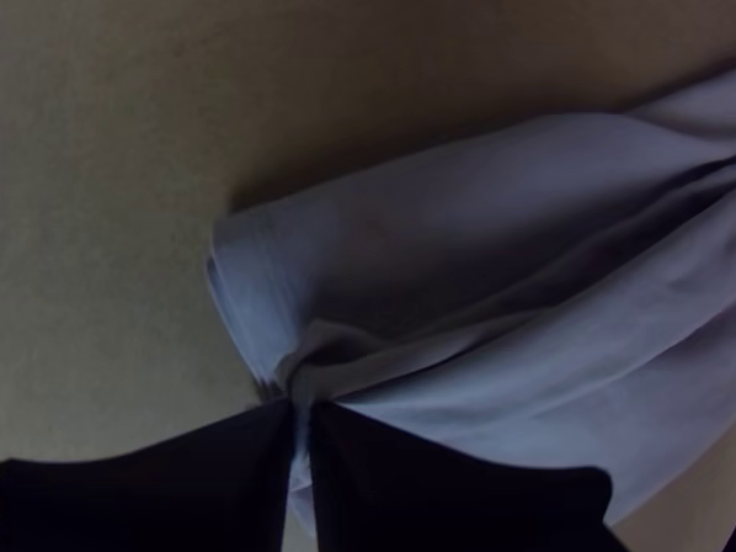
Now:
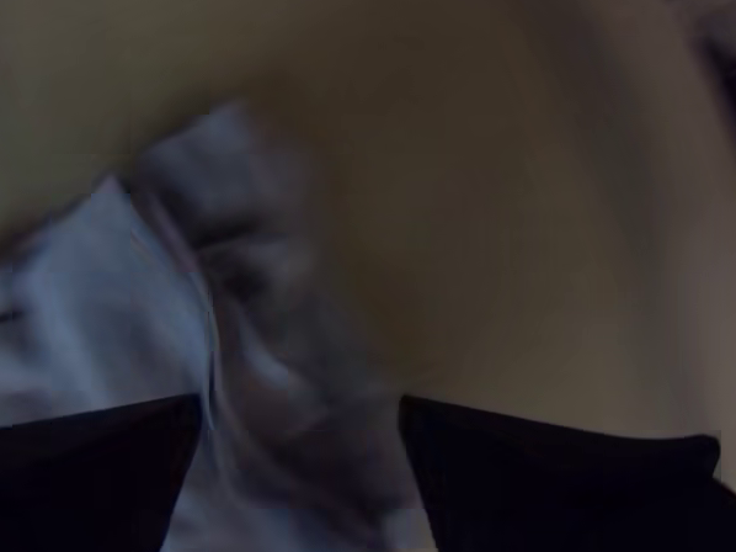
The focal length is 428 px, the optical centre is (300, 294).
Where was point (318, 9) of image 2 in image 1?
out of view
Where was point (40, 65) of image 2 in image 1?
out of view
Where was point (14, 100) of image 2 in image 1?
out of view
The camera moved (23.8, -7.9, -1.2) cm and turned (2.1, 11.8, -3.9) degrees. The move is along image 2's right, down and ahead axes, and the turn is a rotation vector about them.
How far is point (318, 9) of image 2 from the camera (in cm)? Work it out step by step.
In image 1: out of view, so can't triangulate
Estimated depth ≈ 22.4 cm
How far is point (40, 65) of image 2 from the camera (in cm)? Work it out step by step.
In image 1: out of view, so can't triangulate
Estimated depth ≈ 19.4 cm
